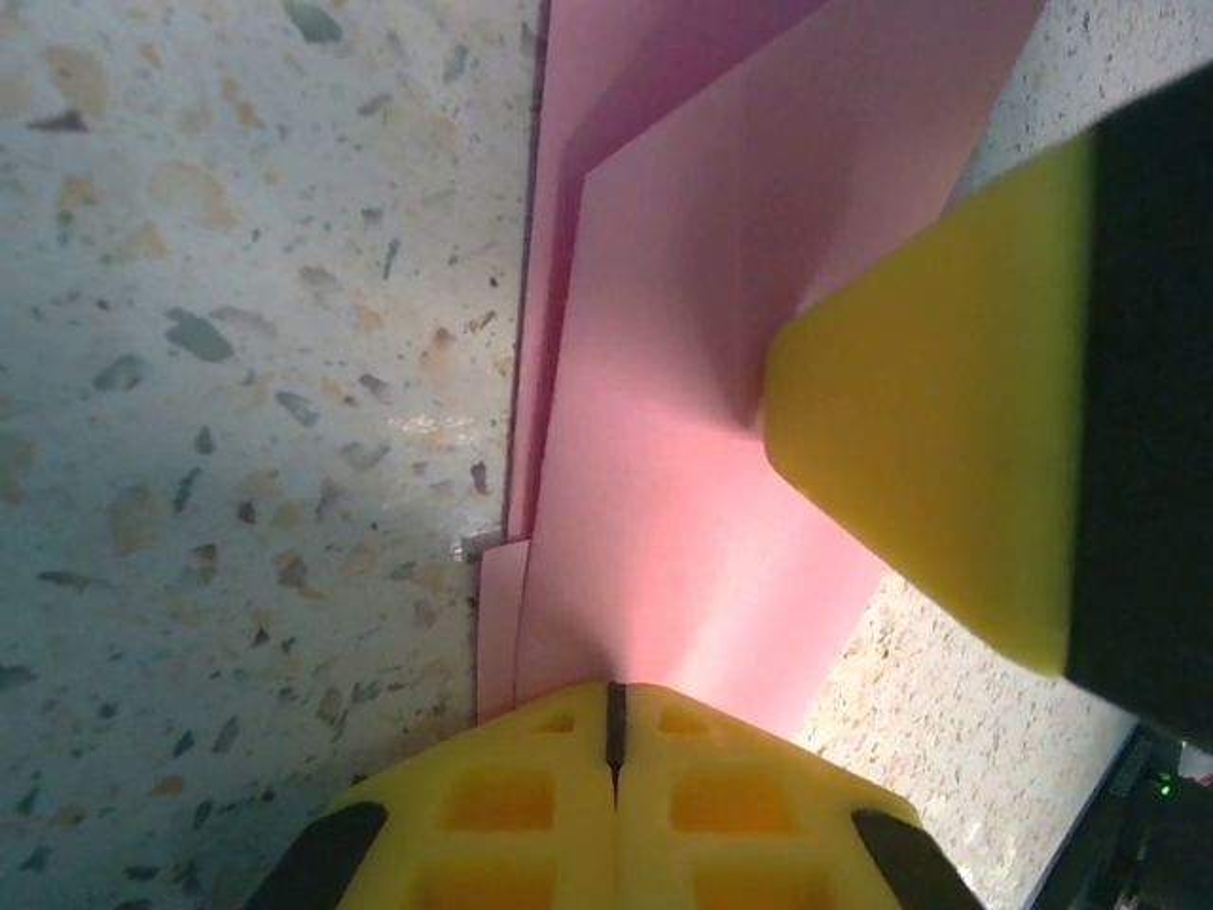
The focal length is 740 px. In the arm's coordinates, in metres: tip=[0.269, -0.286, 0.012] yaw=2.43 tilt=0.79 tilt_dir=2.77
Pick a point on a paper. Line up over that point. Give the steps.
Paper: at (685, 573)
Going straight down, the gripper lands at: (598, 713)
Gap right in the picture: about 0.012 m
Gap up in the picture: about 0.017 m
Picture right, in the arm's axes = (cos(yaw), sin(yaw)) = (cos(2.43), sin(2.43)) = (-0.757, 0.653)
Picture up, in the arm's axes = (-sin(yaw), cos(yaw)) = (-0.653, -0.757)
Move = gap right * picture right + gap up * picture up = 0.012 * (-0.757, 0.653) + 0.017 * (-0.653, -0.757) = (-0.020, -0.005) m
Goal = tip + move = (0.269, -0.286) + (-0.020, -0.005) = (0.249, -0.291) m
Length of the move = sqrt((-0.020)^2 + (-0.005)^2) = 0.021 m
Lined up to begin with (within 0.02 m)? 0.021 >= 0.02, so no
